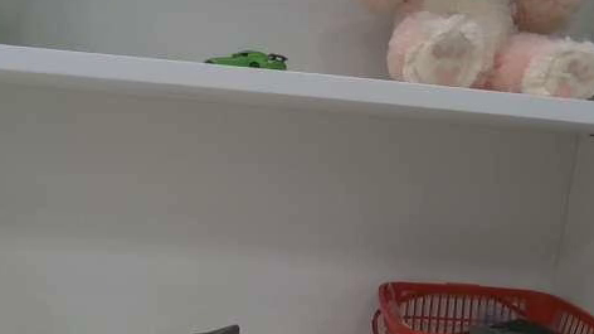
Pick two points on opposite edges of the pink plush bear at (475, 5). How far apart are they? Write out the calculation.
True size ≈ 22.1 cm
Edges: (366, 5), (578, 5)
Size in the image = 578 - 366 = 212 px
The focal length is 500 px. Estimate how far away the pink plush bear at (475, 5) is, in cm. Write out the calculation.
Distance = focal length × true size / size in the image = 500 × 22.1 / 212 = 52.1 cm
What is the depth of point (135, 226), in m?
0.632
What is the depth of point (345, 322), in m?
0.671
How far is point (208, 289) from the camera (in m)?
0.652
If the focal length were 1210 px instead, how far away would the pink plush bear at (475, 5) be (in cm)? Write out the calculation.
Distance = focal length × true size / size in the image = 1210 × 22.1 / 212 = 126.1 cm
